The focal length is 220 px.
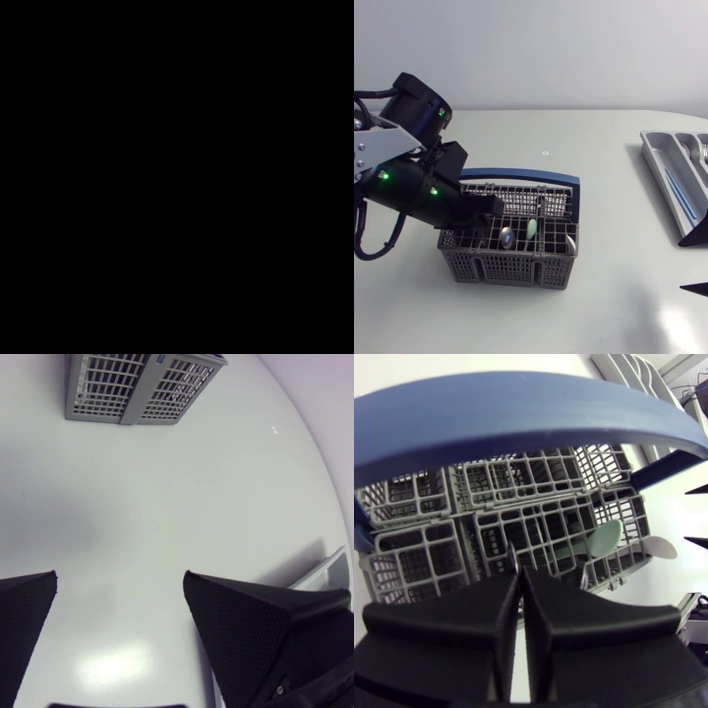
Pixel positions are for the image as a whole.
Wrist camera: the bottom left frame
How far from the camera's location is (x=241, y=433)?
0.349m

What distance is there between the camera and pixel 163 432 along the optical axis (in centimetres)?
26.5

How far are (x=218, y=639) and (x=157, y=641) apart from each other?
0.475 feet

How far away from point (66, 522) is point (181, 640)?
0.163m

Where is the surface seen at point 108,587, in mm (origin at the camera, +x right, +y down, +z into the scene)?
(-59, 51, 189)

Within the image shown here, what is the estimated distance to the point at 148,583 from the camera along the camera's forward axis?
20.8cm

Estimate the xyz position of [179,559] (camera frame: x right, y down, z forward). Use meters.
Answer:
(0.003, 0.030, 0.231)

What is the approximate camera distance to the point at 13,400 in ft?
0.579

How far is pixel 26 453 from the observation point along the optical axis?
17.5 cm

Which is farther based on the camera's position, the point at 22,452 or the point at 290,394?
the point at 290,394

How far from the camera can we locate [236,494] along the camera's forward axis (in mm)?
297

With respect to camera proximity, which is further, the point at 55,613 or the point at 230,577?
the point at 230,577

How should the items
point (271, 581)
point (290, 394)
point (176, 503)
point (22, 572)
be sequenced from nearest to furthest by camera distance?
1. point (22, 572)
2. point (176, 503)
3. point (271, 581)
4. point (290, 394)

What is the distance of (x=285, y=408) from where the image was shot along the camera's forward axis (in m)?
0.519

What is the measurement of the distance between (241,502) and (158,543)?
14.1 cm

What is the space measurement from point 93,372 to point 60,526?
145mm

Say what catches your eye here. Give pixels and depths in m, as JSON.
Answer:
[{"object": "basket", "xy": [142, 383], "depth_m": 0.176}]

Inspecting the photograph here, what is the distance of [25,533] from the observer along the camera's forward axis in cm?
16.2
